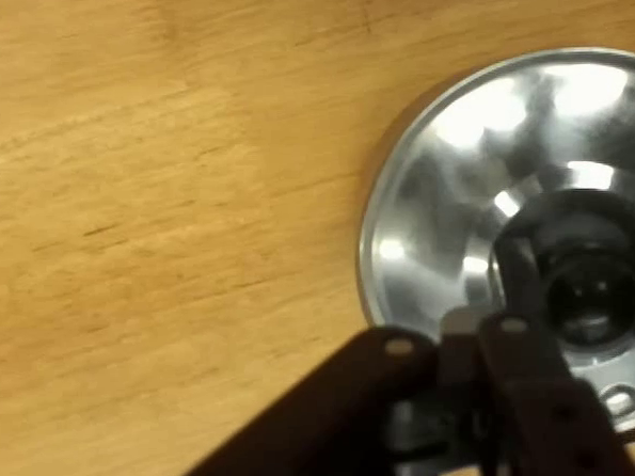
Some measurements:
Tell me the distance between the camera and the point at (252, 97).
Maybe 0.269 m.

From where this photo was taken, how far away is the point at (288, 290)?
0.293 m, roughly.

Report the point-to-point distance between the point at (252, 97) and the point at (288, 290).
That's roughly 0.071 m.

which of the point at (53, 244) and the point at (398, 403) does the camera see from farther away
Farther: the point at (53, 244)

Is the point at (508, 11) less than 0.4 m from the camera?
Yes.

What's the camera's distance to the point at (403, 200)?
That's 0.175 m.

